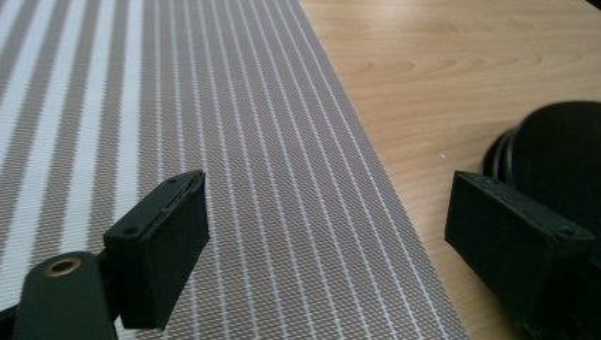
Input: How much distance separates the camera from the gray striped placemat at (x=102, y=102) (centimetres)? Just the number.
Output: 19.9
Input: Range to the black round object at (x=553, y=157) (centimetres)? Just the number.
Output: 18.7
